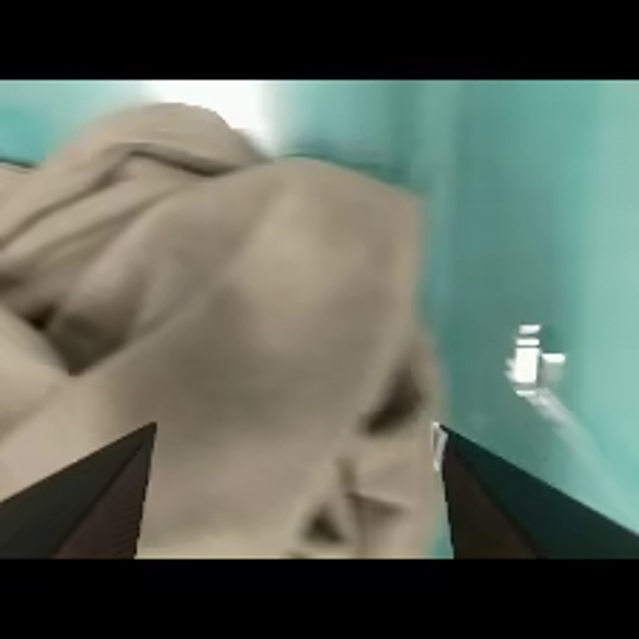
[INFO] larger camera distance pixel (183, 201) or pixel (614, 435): pixel (614, 435)
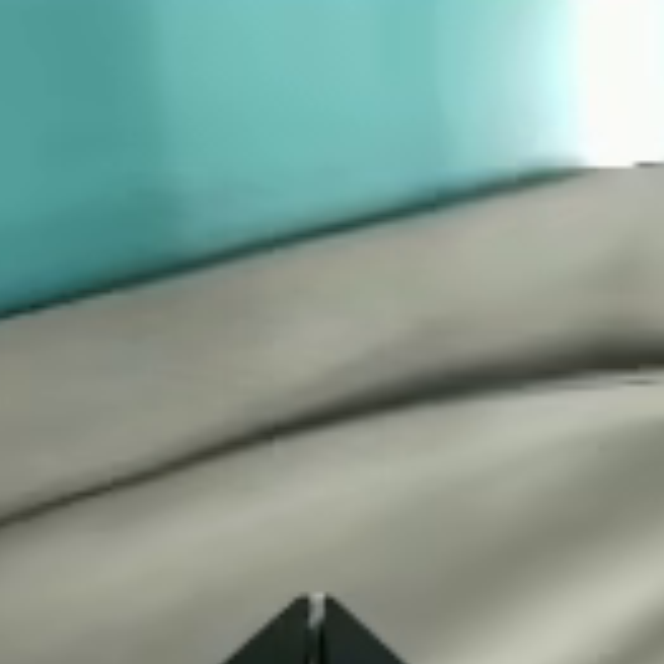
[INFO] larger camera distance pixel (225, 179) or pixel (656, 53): pixel (656, 53)
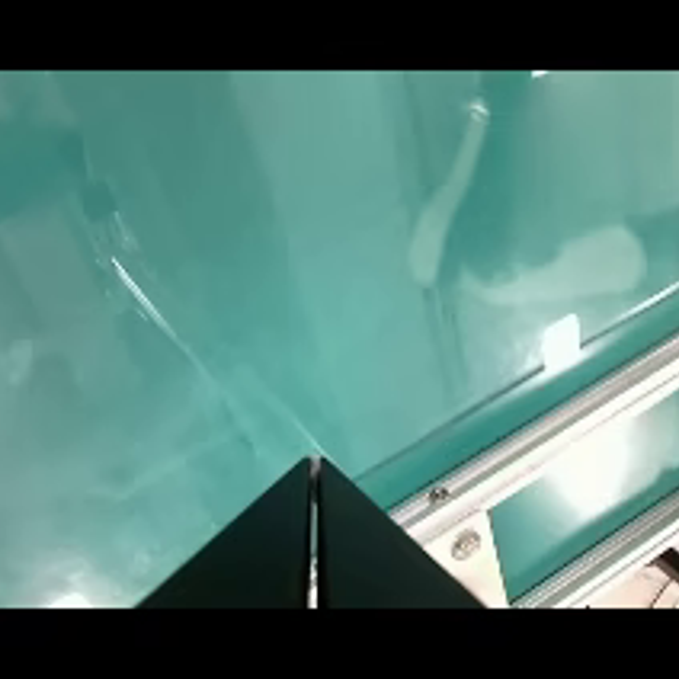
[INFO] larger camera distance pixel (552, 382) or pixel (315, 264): pixel (552, 382)
